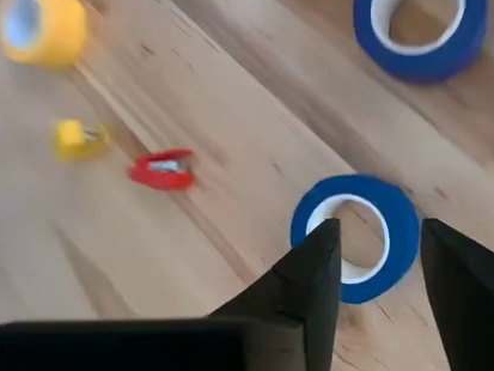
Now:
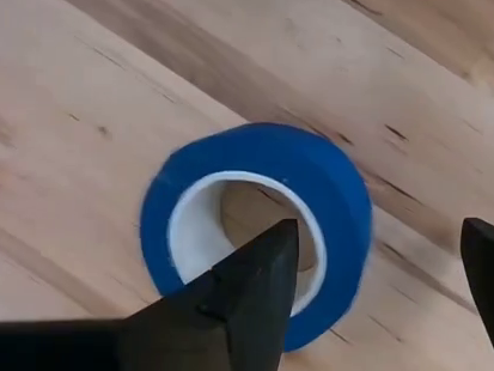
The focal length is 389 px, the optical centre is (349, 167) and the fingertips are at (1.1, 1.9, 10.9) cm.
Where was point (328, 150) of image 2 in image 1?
[400, 194]
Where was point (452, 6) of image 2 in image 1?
[479, 127]
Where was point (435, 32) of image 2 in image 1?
[468, 140]
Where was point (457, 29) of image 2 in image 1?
[480, 140]
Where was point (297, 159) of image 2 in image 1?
[383, 195]
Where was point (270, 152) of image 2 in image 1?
[371, 189]
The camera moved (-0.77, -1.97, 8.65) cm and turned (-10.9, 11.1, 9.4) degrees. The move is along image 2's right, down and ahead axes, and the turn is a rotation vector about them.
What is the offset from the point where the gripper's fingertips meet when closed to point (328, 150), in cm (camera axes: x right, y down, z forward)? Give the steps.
In image 1: (400, 194)
Lens distortion: small
Corrected for the turn = (400, 194) rotated by (10.9, -11.1, -9.4) degrees = (322, 117)
Shift in y = 117 - 150 = -33 px
Pixels from centre = 117 - 167 = -50 px
Depth = (focal length * move down - pixels from centre * move ahead) / shift = (389 * (-1.97) - (-50) * 8.65) / (-33) = (-766.33 - (-432.5)) / (-33) = -333.83 / (-33) = 10.1 cm
Right of the camera = (x - centre x) * depth / focal length = (328 - 349) * 10.1 / 389 = -0.5 cm
Down from the camera = (y - centre y) * depth / focal length = (150 - 167) * 10.1 / 389 = -0.4 cm
Offset = (right, down, depth) - fingertips = (-0.5, -0.4, 10.1) - (1.1, 1.9, 10.9) = (-1.6, -2.3, -0.8) cm
Is that point where the fingertips would close? no
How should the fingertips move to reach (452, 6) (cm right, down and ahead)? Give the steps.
In image 1: (479, 127)
Lens distortion: small
Corrected for the turn = (479, 127) rotated by (10.9, -11.1, -9.4) degrees = (389, 38)
Shift in x = 389 - 452 = -63 px
Pixels from centre = 389 - 349 = 40 px
Depth = (focal length * move right - pixels from centre * move ahead) / shift = (389 * (-0.77) - 40 * 8.65) / (-63) = (-299.53 - 346) / (-63) = -645.53 / (-63) = 10.2 cm
Right of the camera = (x - centre x) * depth / focal length = (452 - 349) * 10.2 / 389 = 2.7 cm
Down from the camera = (y - centre y) * depth / focal length = (6 - 167) * 10.2 / 389 = -4.2 cm
Offset = (right, down, depth) - fingertips = (2.7, -4.2, 10.2) - (1.1, 1.9, 10.9) = (1.6, -6.1, -0.7) cm
Is that point where the fingertips would close? no
